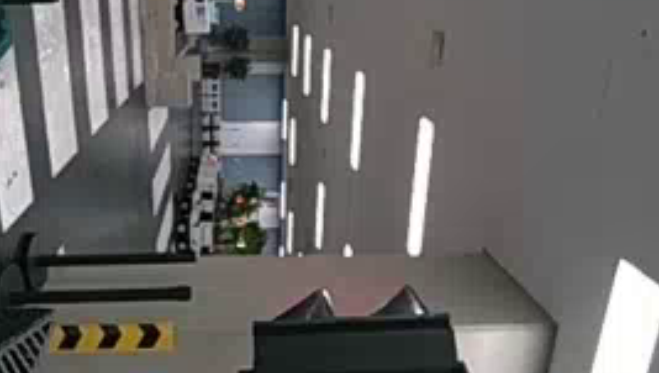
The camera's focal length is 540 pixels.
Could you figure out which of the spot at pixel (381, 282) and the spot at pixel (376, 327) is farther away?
the spot at pixel (381, 282)
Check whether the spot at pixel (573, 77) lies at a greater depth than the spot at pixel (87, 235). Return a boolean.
false
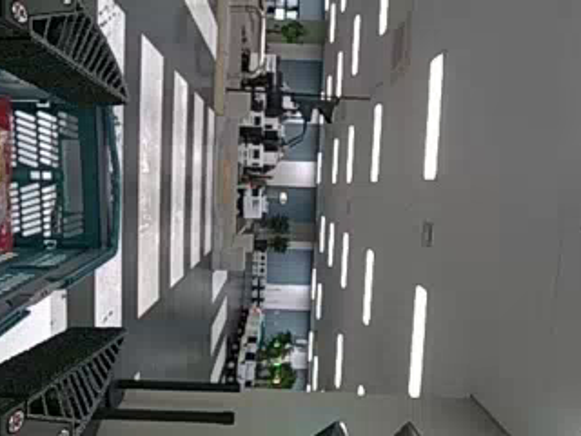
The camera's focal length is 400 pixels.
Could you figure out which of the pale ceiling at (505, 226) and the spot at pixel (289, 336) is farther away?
the spot at pixel (289, 336)
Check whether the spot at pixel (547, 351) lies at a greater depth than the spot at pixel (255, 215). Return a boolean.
false
